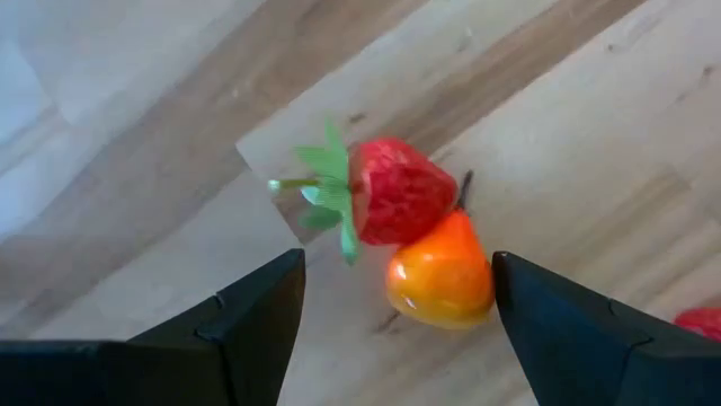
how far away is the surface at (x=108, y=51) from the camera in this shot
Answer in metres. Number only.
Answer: 0.135
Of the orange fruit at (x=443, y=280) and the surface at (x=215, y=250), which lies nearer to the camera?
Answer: orange fruit at (x=443, y=280)
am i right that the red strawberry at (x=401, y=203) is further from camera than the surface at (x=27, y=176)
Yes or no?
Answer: no
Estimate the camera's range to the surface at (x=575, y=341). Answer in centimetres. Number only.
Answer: 6.8
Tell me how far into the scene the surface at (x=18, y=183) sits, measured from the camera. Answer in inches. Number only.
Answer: 5.3
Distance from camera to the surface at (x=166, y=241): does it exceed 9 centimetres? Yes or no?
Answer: yes
